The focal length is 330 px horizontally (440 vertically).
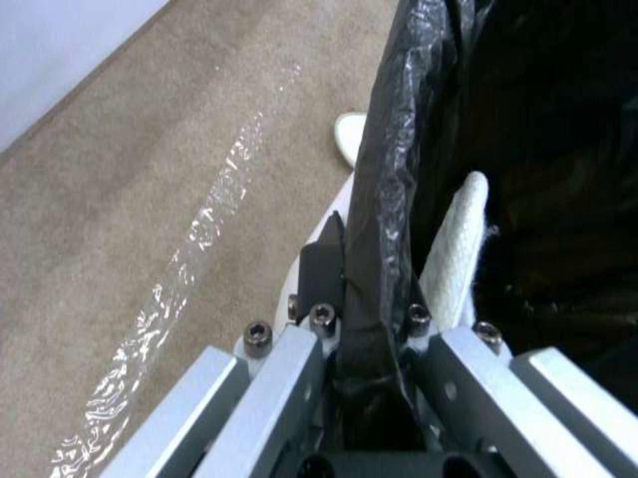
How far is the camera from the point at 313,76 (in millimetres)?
659

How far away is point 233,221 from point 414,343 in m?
0.442

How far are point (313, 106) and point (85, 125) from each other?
1.237 ft

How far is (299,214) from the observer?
54.8 cm

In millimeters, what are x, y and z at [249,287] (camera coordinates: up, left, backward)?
(-53, 102, -480)

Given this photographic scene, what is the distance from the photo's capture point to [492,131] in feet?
0.618

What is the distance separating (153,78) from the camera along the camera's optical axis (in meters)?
0.544

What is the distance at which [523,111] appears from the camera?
0.184 m

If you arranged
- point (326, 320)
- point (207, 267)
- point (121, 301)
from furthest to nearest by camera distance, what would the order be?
1. point (207, 267)
2. point (121, 301)
3. point (326, 320)

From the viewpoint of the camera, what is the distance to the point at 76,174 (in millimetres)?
454

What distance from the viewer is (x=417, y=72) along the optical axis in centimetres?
11.6

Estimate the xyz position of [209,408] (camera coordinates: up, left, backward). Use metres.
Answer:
(-0.029, 0.025, -0.073)

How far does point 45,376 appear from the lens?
0.369 meters

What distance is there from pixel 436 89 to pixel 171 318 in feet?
1.345

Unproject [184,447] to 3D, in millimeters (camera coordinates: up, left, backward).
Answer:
(-32, 28, -66)

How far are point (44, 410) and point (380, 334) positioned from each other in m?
0.440

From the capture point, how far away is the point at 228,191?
518 mm

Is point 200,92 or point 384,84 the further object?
point 200,92

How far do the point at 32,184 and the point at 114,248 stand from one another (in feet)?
0.410

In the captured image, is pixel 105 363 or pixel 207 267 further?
pixel 207 267

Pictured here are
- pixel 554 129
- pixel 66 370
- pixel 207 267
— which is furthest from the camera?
pixel 207 267

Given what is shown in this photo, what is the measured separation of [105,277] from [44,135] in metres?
0.189
